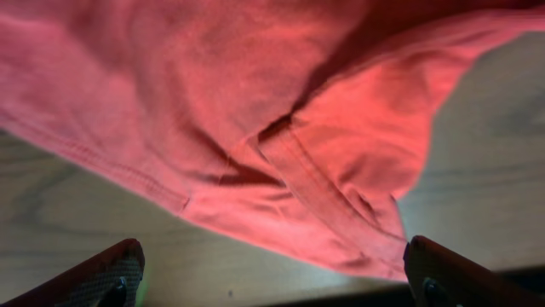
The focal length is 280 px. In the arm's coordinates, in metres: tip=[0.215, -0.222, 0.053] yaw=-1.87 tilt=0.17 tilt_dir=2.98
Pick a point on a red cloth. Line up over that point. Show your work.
Red cloth: pixel (247, 107)
Where the gripper would land: (270, 150)
Gap right in the image: about -0.011 m
Gap up in the image: about 0.024 m
Image right, in the arm's axes = (cos(yaw), sin(yaw)) = (cos(-1.87), sin(-1.87)) = (-0.295, -0.956)
Image up, in the arm's axes = (-sin(yaw), cos(yaw)) = (0.956, -0.295)
Move = gap right * image right + gap up * image up = -0.011 * (-0.295, -0.956) + 0.024 * (0.956, -0.295) = (0.026, 0.003) m
Target = tip + move = (0.215, -0.222) + (0.026, 0.003) = (0.241, -0.219) m
Length of the move = sqrt(0.026^2 + 0.003^2) = 0.026 m
Already lined up (within 0.02 m)? 0.026 >= 0.02, so no
